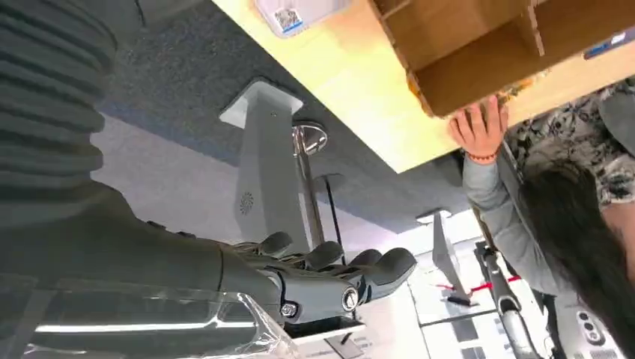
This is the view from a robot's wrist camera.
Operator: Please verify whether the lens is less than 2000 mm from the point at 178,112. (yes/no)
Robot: Yes.
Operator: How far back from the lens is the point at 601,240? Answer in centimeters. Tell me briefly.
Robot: Seen from the camera, the point at 601,240 lies at a depth of 63 cm.
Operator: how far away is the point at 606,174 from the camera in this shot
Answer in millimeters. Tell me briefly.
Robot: Relative to the camera, the point at 606,174 sits at a depth of 689 mm.
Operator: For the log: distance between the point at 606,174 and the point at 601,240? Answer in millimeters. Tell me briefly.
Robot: Taking depth into account, the point at 606,174 and the point at 601,240 are 154 mm apart.
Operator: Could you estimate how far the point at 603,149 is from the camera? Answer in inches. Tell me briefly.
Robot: From the viewpoint of this photo, the point at 603,149 is 28 in away.
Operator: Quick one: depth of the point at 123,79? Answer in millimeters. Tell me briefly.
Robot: The point at 123,79 sits 1152 mm from the camera.
